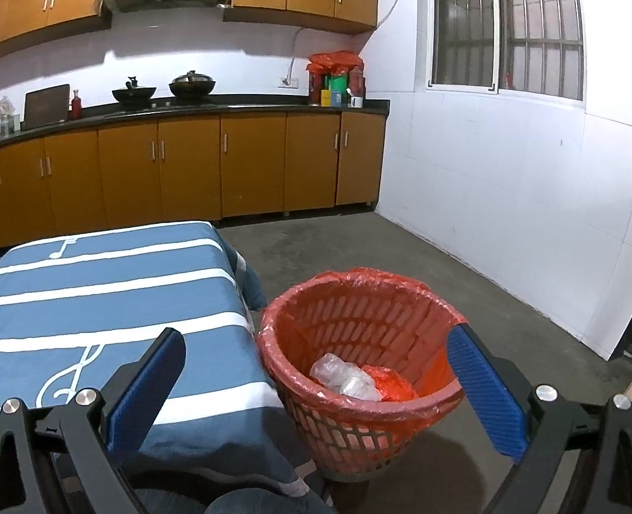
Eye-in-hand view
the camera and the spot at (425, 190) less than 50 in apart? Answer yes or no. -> no
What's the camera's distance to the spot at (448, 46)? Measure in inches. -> ~63.9 in
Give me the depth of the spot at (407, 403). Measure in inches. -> ~10.8 in
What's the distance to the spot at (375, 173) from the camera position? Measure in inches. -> ~88.4 in
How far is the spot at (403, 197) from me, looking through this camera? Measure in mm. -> ~2081 mm
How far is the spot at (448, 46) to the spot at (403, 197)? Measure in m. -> ~1.135 m
